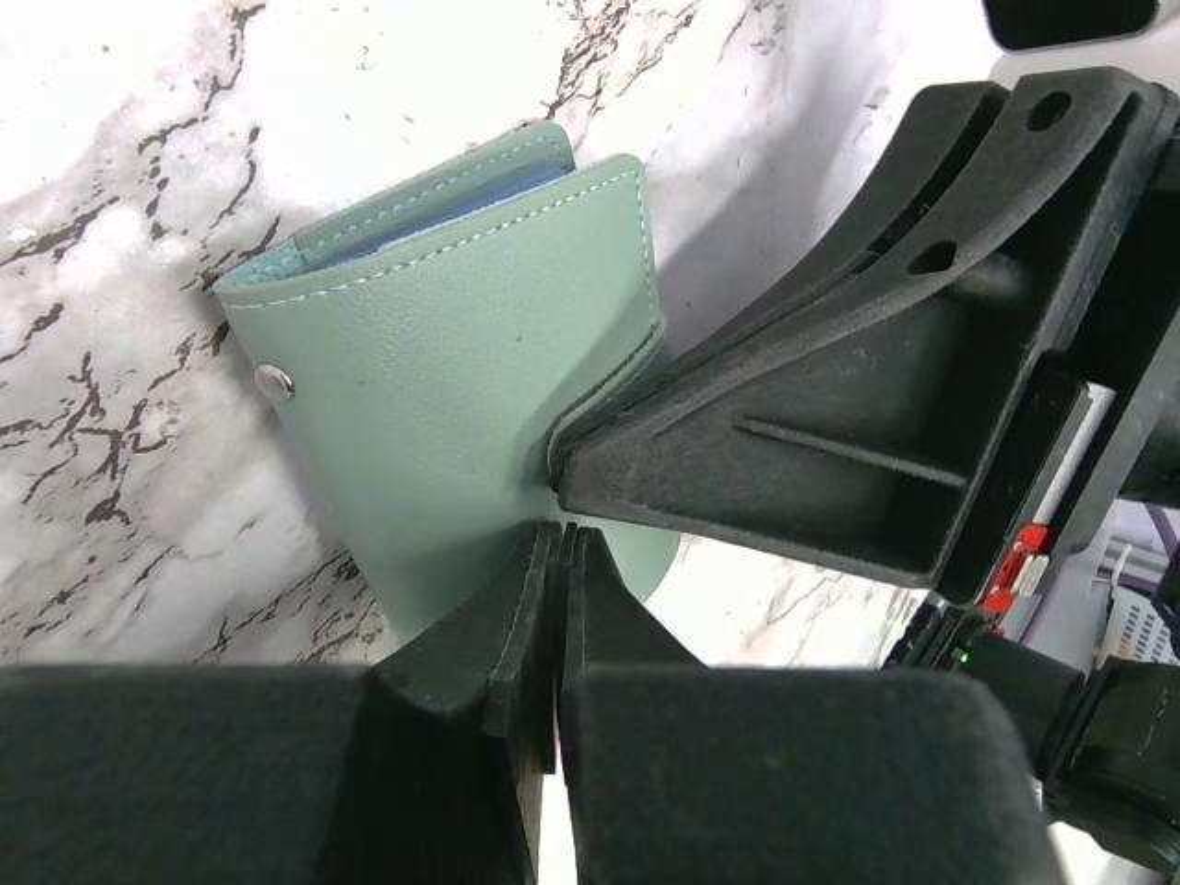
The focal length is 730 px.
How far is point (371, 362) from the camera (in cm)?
11.1
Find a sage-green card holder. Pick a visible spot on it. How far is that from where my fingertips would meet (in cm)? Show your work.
Where the fingertips would meet: pixel (563, 543), depth ≈ 14.9 cm
Sage-green card holder: pixel (432, 327), depth ≈ 11.5 cm
Forward = object depth − fingertip depth = 11.5 − 14.9 = -3.4 cm
Right of the fingertips ≈ -1.9 cm
Down from the fingertips ≈ -3.9 cm
Straight-line distance = √(forward² + right² + down²) = √((-3.4)² + (-1.9)² + (-3.9)²) = 5.5 cm
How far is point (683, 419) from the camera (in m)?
0.137
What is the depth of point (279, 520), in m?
0.130
